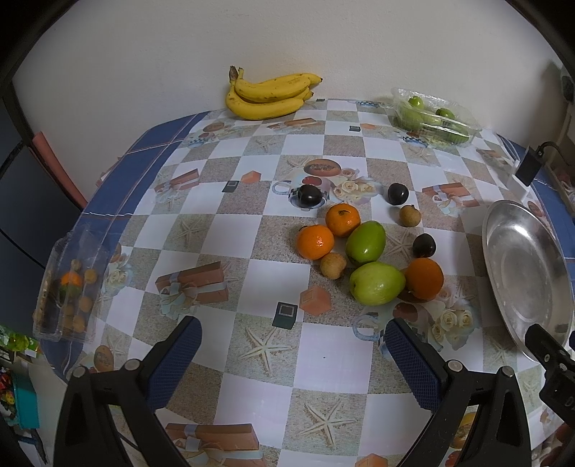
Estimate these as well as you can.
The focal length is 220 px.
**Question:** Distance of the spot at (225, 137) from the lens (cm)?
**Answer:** 38.0

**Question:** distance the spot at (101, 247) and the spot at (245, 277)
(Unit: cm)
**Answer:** 29.9

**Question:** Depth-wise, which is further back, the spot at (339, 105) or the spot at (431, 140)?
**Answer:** spot at (339, 105)

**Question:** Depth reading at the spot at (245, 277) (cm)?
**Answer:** 22.8

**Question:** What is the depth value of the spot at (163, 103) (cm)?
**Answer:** 46.5

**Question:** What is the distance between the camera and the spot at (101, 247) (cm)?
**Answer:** 28.6

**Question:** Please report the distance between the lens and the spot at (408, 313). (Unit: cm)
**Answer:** 18.7

